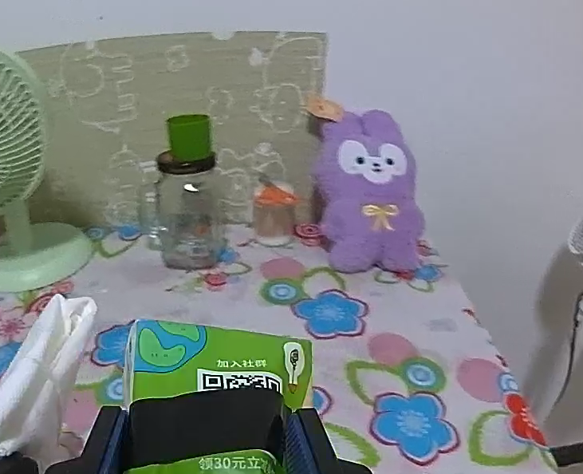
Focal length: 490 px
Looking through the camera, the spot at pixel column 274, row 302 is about 55 cm away.
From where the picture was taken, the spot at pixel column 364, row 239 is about 60 cm away.
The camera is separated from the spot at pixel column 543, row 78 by 67 cm.
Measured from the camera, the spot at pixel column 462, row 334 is 51 cm away.
